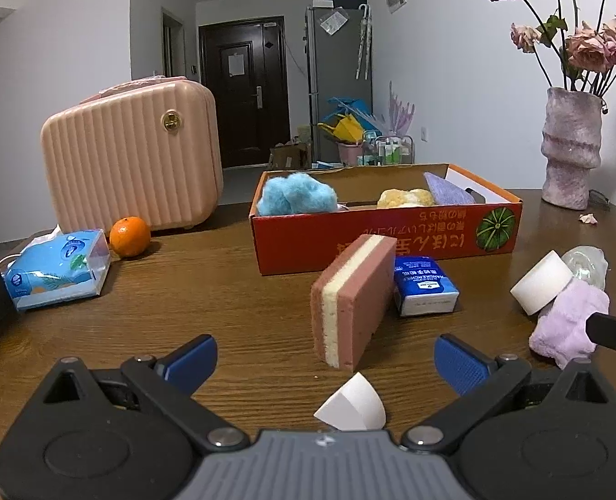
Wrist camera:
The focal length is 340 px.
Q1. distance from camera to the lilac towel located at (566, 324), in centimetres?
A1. ~20.1 cm.

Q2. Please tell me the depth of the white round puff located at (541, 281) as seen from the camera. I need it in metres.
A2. ~0.242 m.

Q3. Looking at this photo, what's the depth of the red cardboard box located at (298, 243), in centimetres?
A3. ~36.4 cm.

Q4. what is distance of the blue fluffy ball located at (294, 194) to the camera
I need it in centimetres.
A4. ~33.9 cm.

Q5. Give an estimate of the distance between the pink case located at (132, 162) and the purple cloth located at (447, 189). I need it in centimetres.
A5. ~46.0 cm.

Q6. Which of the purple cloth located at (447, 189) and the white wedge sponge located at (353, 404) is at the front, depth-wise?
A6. The white wedge sponge.

